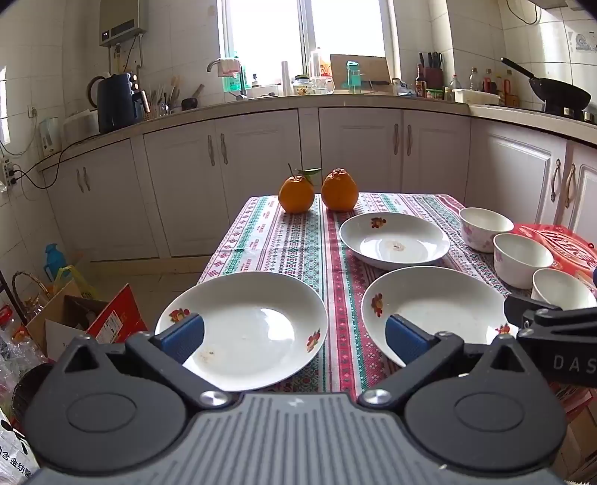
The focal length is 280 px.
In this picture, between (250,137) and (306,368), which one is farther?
(250,137)

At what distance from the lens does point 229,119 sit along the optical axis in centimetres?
109.6

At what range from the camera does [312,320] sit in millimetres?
287

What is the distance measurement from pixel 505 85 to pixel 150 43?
7.200 ft

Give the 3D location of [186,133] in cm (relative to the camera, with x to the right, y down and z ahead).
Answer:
(-49.8, -53.5, 111.6)

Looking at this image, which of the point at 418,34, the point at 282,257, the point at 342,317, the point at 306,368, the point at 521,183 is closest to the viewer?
the point at 306,368

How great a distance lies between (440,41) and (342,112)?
960 millimetres

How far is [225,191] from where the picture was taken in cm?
125.8

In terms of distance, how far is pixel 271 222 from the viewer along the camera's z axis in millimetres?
579

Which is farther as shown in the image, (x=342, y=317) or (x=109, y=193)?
(x=109, y=193)

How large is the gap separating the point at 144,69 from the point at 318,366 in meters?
1.941

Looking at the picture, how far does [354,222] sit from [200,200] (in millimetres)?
997

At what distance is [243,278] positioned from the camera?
0.347 metres

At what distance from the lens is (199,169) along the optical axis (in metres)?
1.202

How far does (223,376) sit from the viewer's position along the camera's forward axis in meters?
0.241

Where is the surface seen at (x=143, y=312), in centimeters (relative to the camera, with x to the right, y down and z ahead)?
(-74.8, 30.4, 120.4)

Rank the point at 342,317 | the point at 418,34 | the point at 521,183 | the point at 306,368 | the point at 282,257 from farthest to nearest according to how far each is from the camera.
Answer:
1. the point at 418,34
2. the point at 521,183
3. the point at 282,257
4. the point at 342,317
5. the point at 306,368

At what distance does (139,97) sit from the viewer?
1092 mm

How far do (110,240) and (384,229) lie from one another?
153.6 centimetres

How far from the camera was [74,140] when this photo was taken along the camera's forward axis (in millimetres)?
1124

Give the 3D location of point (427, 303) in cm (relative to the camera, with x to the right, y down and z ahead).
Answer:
(16.3, 6.5, 31.4)

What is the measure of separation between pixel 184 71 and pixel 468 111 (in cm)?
160.3

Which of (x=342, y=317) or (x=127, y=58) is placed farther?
(x=127, y=58)
